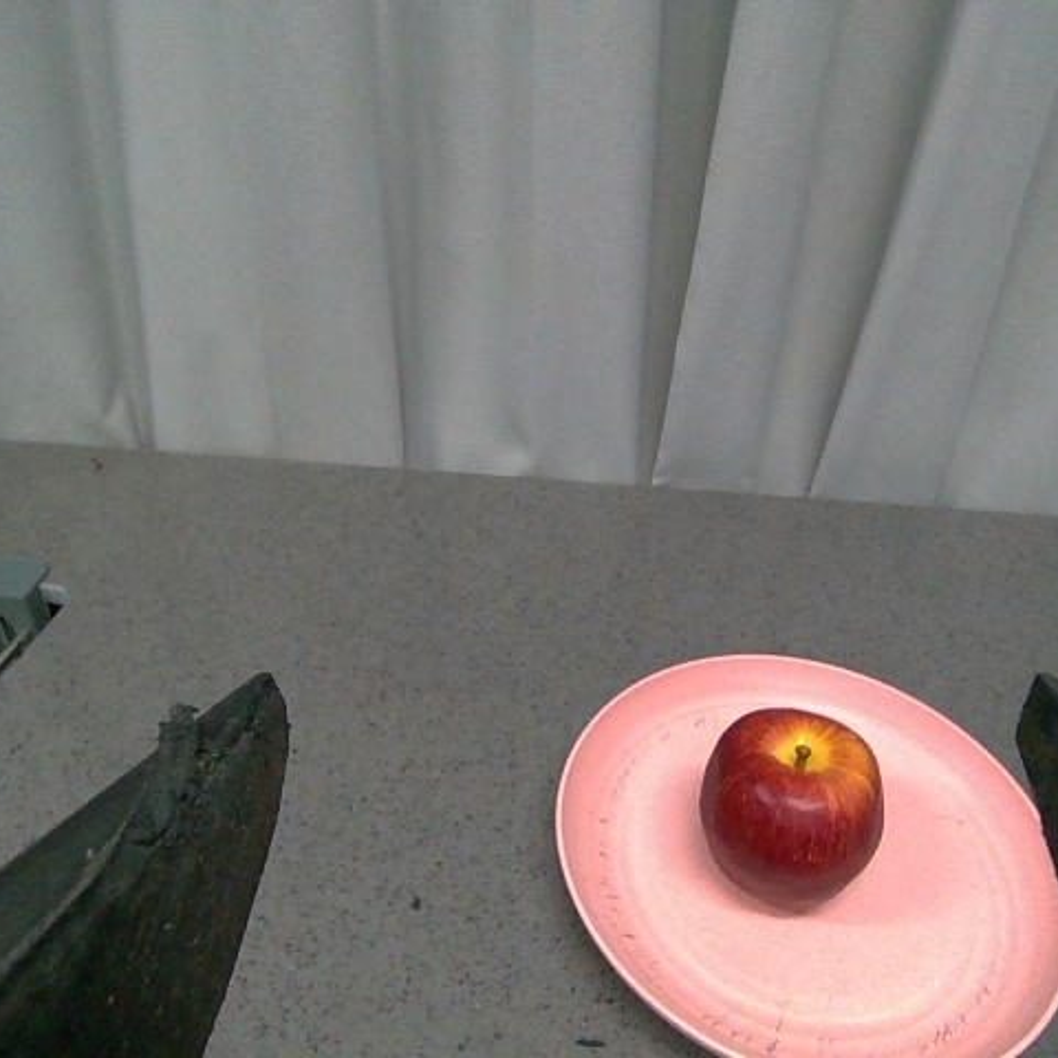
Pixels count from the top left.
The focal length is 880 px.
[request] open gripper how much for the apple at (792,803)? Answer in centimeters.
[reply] 7.2
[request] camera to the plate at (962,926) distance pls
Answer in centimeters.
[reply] 38.2
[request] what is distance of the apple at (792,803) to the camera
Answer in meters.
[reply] 0.352
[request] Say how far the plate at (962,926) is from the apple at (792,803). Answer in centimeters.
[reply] 10.8
